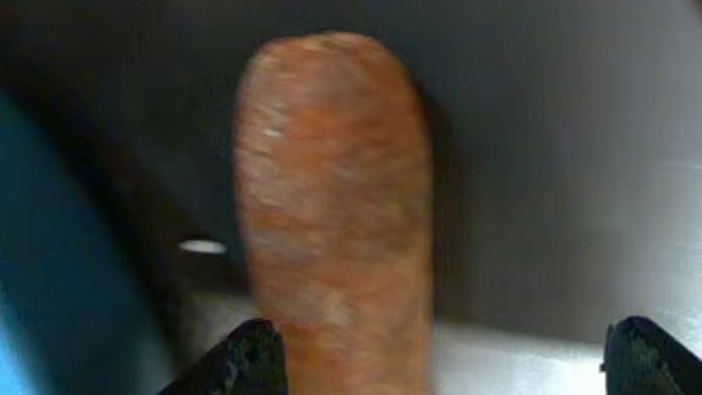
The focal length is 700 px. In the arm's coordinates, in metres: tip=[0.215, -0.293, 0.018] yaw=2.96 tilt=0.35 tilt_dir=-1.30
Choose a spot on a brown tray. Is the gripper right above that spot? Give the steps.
Brown tray: pixel (670, 155)
Going straight down, the gripper lands at: (455, 289)
Gap right in the picture: about 0.034 m
Gap up in the picture: about 0.025 m
Picture right, in the arm's axes = (cos(yaw), sin(yaw)) = (cos(2.96), sin(2.96)) = (-0.984, 0.181)
Picture up, in the arm's axes = (-sin(yaw), cos(yaw)) = (-0.181, -0.984)
Move = gap right * picture right + gap up * picture up = 0.034 * (-0.984, 0.181) + 0.025 * (-0.181, -0.984) = (-0.038, -0.018) m
Goal = tip + move = (0.215, -0.293) + (-0.038, -0.018) = (0.177, -0.311) m
Distance to move = sqrt((-0.038)^2 + (-0.018)^2) = 0.042 m
Lined up (within 0.02 m)? 0.042 >= 0.02, so no
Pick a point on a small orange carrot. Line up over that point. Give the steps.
Small orange carrot: pixel (333, 217)
Going straight down, the gripper lands at: (455, 289)
Gap right in the picture: about -0.013 m
Gap up in the picture: about 0.020 m
Picture right, in the arm's axes = (cos(yaw), sin(yaw)) = (cos(2.96), sin(2.96)) = (-0.984, 0.181)
Picture up, in the arm's axes = (-sin(yaw), cos(yaw)) = (-0.181, -0.984)
Move = gap right * picture right + gap up * picture up = -0.013 * (-0.984, 0.181) + 0.020 * (-0.181, -0.984) = (0.009, -0.022) m
Goal = tip + move = (0.215, -0.293) + (0.009, -0.022) = (0.224, -0.315) m
Distance to move = sqrt(0.009^2 + (-0.022)^2) = 0.024 m
Lined up before the move (within 0.02 m)? 0.024 >= 0.02, so no
